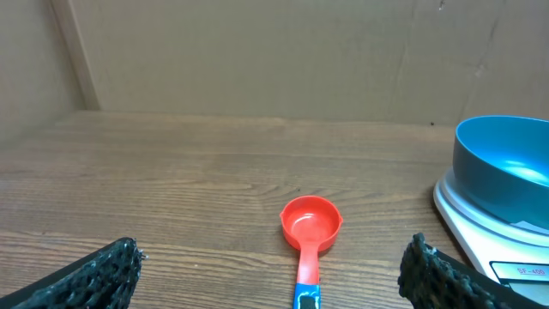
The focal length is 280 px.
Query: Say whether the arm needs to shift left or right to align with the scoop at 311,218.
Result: right
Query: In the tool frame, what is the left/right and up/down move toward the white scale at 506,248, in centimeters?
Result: 23.0cm right; 13.2cm down
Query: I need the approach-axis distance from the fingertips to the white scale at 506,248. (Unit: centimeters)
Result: approx. 13.5cm
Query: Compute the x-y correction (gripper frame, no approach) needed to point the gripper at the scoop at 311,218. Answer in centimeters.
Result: 4.3cm right; 13.8cm down
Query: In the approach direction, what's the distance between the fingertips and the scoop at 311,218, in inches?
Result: approx. 7.5in
